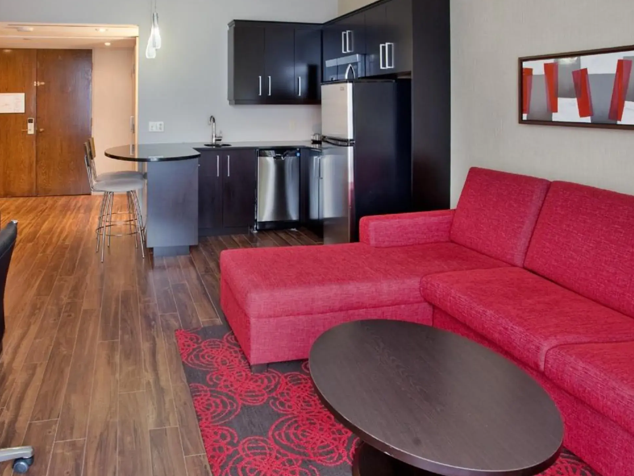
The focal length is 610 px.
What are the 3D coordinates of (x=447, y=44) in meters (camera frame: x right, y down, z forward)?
(0.96, -1.44, 4.67)

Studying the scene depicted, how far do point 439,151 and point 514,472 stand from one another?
11.3ft

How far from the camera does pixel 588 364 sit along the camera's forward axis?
2.12 metres

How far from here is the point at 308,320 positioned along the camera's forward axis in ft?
9.99

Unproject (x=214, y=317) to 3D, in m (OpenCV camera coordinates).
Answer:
(-0.66, 0.51, 3.83)

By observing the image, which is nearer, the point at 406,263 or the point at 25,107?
the point at 406,263

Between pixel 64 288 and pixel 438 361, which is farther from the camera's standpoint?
pixel 64 288

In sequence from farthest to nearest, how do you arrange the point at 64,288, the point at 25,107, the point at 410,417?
the point at 25,107 → the point at 64,288 → the point at 410,417

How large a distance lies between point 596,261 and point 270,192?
3.96m

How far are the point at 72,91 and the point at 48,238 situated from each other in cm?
362

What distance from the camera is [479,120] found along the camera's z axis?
438 centimetres

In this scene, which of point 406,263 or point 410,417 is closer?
point 410,417

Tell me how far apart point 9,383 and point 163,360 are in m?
0.75

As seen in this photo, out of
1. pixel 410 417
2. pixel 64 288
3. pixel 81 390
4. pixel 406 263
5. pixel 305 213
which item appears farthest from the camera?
pixel 305 213

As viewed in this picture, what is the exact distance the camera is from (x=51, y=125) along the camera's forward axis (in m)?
8.74

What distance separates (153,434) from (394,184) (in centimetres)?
322

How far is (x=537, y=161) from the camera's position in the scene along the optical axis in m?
3.84

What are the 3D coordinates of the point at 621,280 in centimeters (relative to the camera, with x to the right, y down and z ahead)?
(130, 18, 270)

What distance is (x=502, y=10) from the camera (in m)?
4.05

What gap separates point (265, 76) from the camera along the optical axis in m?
6.47

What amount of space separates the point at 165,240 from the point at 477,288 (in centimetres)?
323

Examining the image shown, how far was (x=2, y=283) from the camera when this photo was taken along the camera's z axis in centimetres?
197

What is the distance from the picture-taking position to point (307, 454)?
2288mm
